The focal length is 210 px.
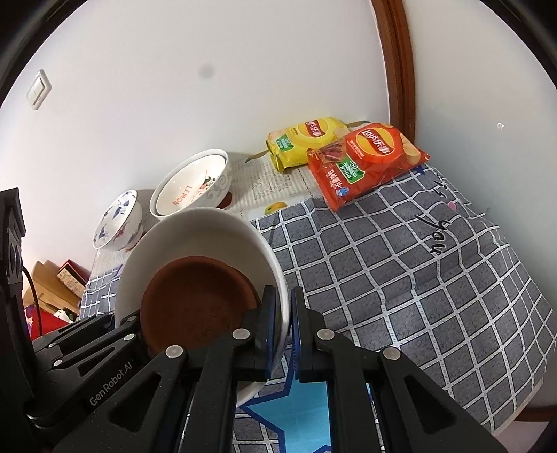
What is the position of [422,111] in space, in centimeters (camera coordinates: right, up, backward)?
(34.5, 31.0, -37.7)

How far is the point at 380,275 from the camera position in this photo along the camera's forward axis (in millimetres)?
239

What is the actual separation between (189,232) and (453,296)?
287mm

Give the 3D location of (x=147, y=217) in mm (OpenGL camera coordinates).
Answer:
(-366, 52, -493)

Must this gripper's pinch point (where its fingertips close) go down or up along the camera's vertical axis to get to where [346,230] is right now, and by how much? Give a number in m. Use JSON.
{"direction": "up", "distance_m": 0.045}

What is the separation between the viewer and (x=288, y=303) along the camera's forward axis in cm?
9.3

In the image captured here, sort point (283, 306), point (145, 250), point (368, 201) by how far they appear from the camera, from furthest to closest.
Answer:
point (368, 201)
point (145, 250)
point (283, 306)

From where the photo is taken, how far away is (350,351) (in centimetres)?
6.7

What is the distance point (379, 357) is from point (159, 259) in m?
0.148

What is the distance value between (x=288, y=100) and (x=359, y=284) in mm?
411

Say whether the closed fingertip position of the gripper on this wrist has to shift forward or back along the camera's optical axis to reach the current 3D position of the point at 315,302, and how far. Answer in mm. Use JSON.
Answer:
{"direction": "forward", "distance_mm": 123}

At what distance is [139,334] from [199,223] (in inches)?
3.24

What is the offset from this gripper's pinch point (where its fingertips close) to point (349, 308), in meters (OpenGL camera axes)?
(0.071, -0.041, -0.088)

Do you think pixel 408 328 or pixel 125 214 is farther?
pixel 125 214

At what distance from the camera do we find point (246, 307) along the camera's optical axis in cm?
11.1

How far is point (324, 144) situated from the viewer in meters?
0.376

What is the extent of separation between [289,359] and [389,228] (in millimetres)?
213

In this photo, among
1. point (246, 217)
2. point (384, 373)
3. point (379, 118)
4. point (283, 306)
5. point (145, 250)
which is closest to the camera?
point (384, 373)

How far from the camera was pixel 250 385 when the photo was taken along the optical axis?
81mm

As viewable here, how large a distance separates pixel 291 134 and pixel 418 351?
0.415 metres

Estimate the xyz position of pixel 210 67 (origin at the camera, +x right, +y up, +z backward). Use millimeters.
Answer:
(-149, 349, -318)

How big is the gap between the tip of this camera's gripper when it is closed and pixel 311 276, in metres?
0.152

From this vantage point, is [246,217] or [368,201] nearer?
[368,201]

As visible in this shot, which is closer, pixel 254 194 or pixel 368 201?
pixel 368 201

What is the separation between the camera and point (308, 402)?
182mm

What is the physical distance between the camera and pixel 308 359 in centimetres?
6.9

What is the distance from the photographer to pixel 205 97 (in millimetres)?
366
